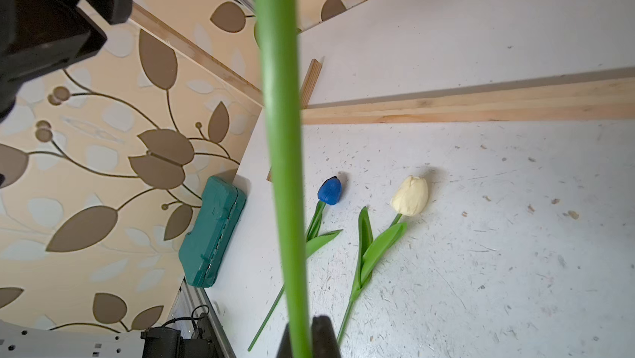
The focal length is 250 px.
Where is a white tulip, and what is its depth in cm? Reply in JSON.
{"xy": [409, 200], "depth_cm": 27.7}
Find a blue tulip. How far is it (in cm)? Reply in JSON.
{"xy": [329, 192], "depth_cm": 37.9}
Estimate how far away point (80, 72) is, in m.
0.56
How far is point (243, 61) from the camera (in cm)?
74.1
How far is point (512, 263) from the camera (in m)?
0.22
